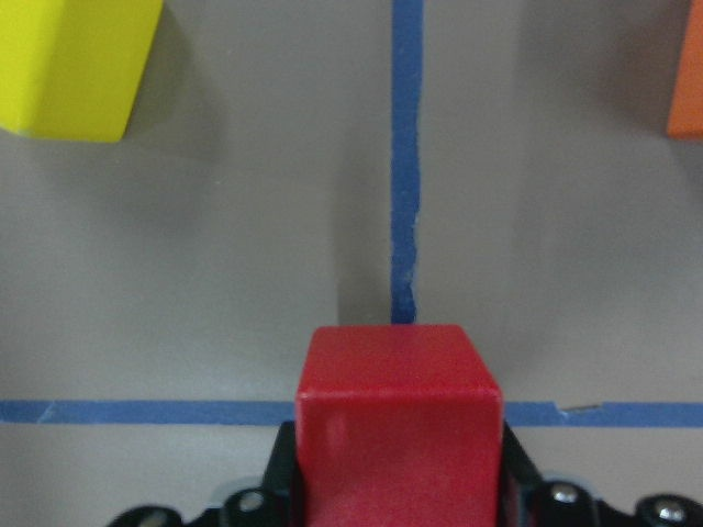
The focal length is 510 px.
Measured in 3D, the distance from pixel (140, 484) to pixel (249, 492) is 12 cm.
The depth of pixel (620, 316) is 18 cm.
From the viewpoint, pixel (301, 122) is farther than pixel (69, 70) by approximately 4 cm.
Ranking pixel (140, 484) and pixel (580, 266) by depth, the farther comes out as pixel (140, 484).
The depth at pixel (249, 492) is 11 cm.
The actual distance between pixel (580, 266) and pixel (69, 70) is close to 17 cm.
